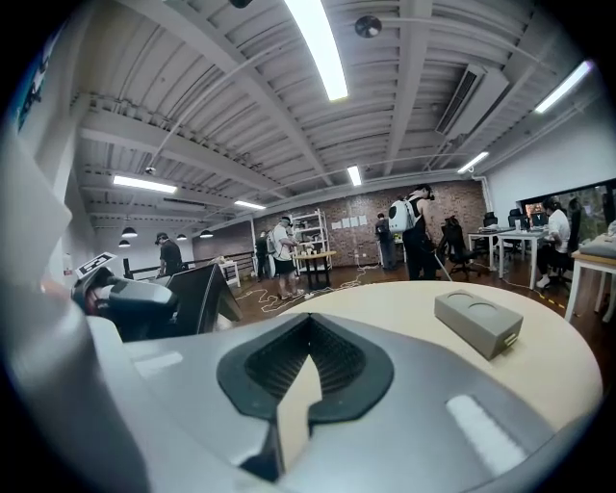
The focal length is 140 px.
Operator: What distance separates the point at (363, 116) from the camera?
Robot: Roughly 195.4 centimeters.
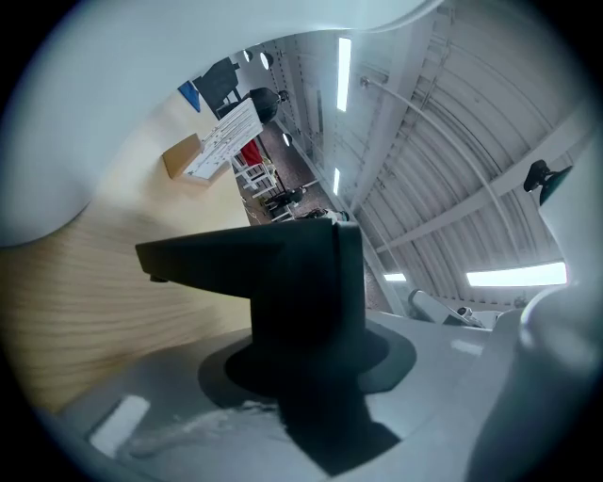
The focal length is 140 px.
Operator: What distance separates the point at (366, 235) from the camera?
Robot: Roughly 484.6 centimeters.
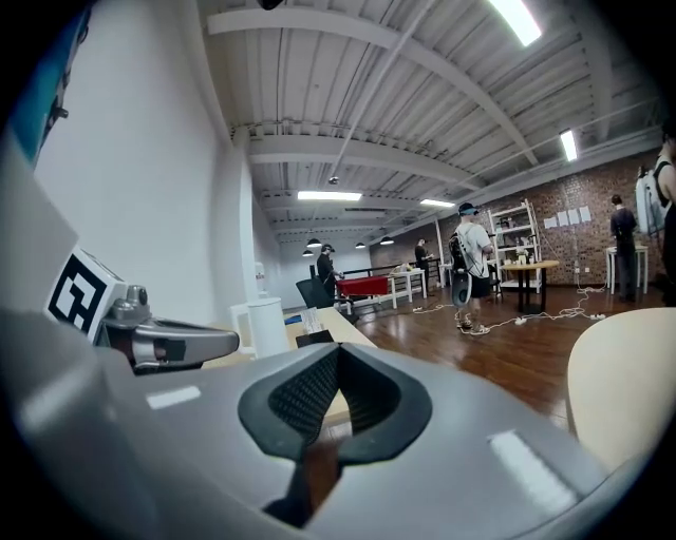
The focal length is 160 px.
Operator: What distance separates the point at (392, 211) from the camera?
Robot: Roughly 495.7 centimeters.
